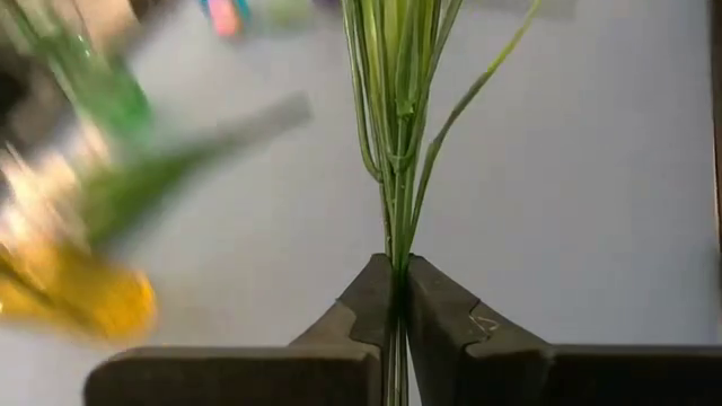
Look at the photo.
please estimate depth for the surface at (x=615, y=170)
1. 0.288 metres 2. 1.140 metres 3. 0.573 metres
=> 1
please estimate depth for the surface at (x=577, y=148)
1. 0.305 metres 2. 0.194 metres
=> 1
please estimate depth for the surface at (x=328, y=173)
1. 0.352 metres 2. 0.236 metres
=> 1
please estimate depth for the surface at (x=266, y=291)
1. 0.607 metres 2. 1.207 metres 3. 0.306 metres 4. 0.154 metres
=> 3
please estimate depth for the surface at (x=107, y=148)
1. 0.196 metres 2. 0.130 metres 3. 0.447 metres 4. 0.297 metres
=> 3
